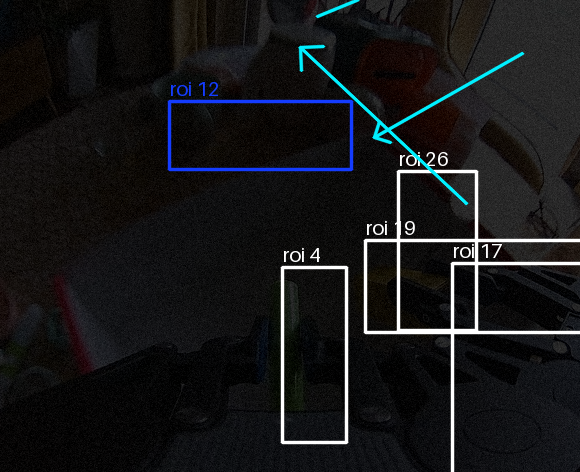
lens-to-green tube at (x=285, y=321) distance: 13.4 centimeters
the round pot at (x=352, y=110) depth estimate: 36.5 centimeters
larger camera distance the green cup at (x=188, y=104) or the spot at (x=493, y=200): the spot at (x=493, y=200)
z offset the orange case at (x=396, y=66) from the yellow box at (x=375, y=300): 20.3 centimeters
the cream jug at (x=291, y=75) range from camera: 35.0 centimeters
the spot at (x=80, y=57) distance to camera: 108.7 centimeters
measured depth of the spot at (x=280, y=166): 21.6 centimeters
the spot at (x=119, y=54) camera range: 130.3 centimeters
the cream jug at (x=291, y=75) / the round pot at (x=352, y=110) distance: 8.7 centimeters
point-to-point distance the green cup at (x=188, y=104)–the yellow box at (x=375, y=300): 27.9 centimeters
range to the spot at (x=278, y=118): 41.6 centimeters
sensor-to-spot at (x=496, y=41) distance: 160.4 centimeters
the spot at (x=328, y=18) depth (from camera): 39.5 centimeters
